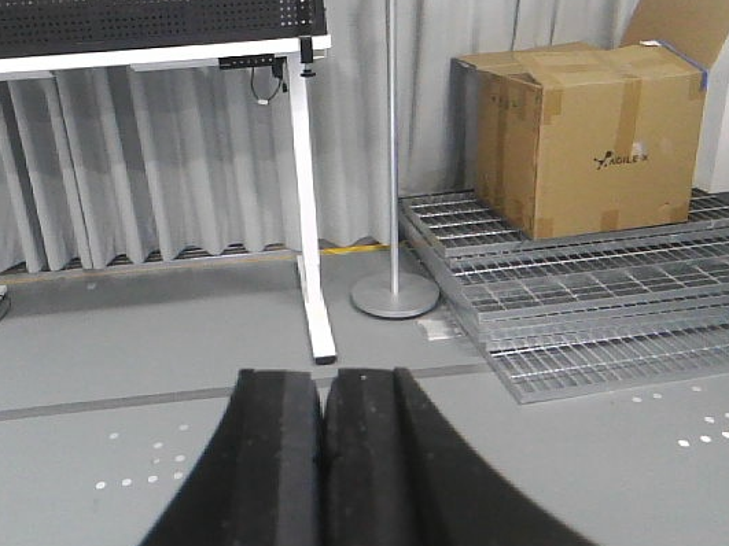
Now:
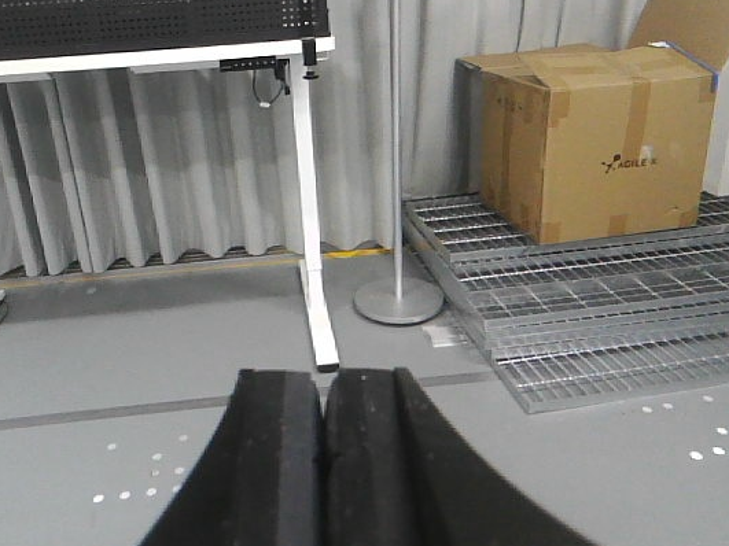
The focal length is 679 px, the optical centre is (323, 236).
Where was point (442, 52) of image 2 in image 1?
[438, 51]
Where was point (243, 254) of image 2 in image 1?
[242, 251]
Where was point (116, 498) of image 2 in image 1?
[118, 485]
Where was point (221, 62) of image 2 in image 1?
[220, 60]
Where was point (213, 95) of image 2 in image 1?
[212, 92]
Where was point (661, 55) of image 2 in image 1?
[652, 53]
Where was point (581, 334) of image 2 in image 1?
[573, 326]
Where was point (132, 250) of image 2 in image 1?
[132, 246]
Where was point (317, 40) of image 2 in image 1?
[314, 38]
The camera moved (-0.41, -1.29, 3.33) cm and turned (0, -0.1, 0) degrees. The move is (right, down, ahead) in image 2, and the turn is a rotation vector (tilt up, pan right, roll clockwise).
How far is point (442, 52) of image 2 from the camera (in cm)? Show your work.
Match in image 1: (438, 51)
Lens distortion: small
Corrected for the turn = (438, 51) rotated by (0, 0.1, 0) degrees = (439, 51)
Disparity in x = 439 − 442 = -3 px, too small to triangulate
Depth by eye ≈ 237.6 cm
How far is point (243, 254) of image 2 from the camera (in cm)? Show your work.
Match in image 1: (242, 251)
Lens distortion: small
Corrected for the turn = (242, 251) rotated by (0, 0.1, 0) degrees = (243, 251)
Disparity in y = 251 − 254 = -3 px, too small to triangulate
Depth by eye ≈ 244.5 cm
